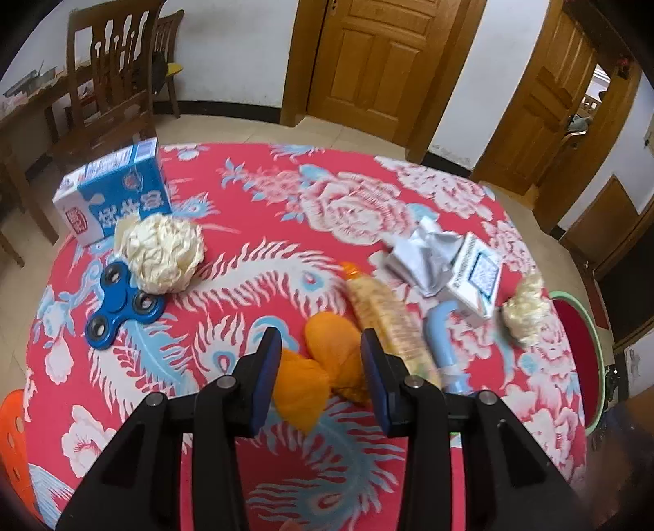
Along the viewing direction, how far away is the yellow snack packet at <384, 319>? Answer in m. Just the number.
0.137
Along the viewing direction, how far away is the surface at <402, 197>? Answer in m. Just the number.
0.268
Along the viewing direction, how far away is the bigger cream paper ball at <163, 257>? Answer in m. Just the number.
0.123
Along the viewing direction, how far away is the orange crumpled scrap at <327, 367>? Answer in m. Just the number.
0.133
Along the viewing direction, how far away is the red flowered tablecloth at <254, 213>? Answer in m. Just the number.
0.213
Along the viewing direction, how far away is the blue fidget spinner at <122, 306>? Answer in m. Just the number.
0.132
